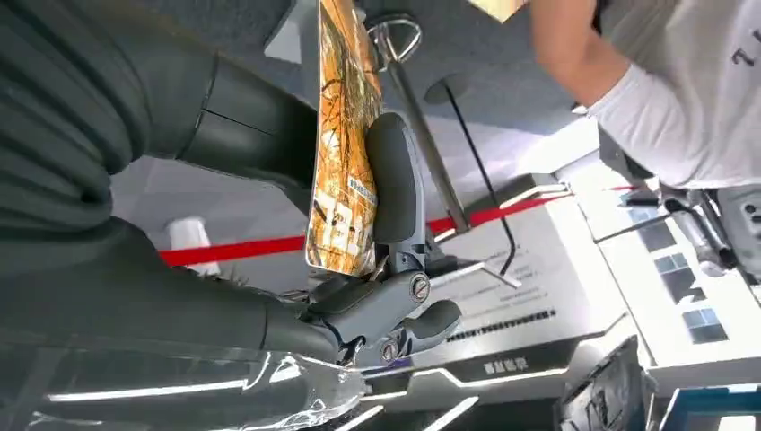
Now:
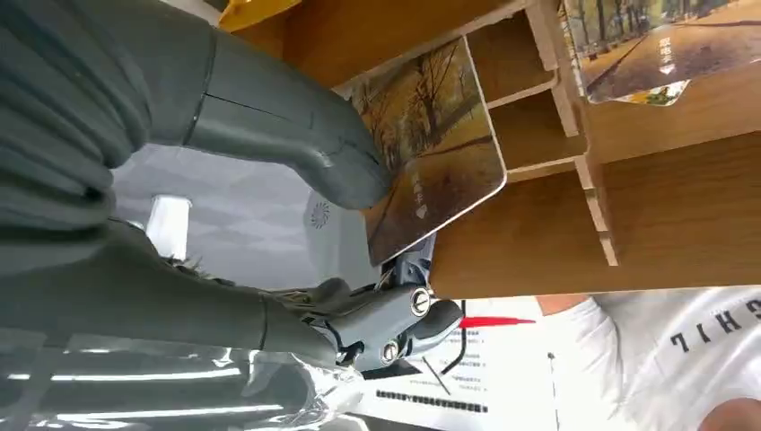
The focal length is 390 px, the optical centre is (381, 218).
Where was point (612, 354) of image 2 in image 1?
[674, 106]
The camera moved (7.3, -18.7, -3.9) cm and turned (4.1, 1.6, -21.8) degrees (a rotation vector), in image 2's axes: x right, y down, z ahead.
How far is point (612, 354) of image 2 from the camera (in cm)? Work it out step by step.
In image 1: (674, 106)
Lens distortion: small
Without the rotation = (674, 106) rotated by (-4.1, -1.6, 21.8) degrees = (670, 248)
Parallax in y = 248 - 354 = -106 px
Pixels from centre = 248 - 218 = 30 px
Depth = (focal length * move down - pixels from centre * move ahead) / parallax = (390 * (-18.7) - 30 * (-3.9)) / (-106) = (-7293 - (-117)) / (-106) = -7176 / (-106) = 67.7 cm
